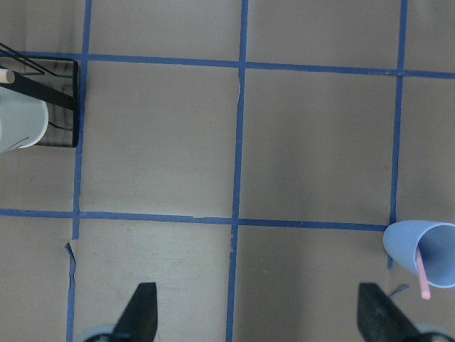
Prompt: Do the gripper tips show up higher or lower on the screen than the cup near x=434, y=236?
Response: In the picture, the gripper tips appear lower than the cup near x=434, y=236.

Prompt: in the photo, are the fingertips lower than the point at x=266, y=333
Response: No.

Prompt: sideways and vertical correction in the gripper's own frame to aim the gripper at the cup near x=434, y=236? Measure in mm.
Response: Move 275 millimeters right and 65 millimeters down.

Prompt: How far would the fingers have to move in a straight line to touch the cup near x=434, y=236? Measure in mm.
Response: About 408 millimeters straight-line.

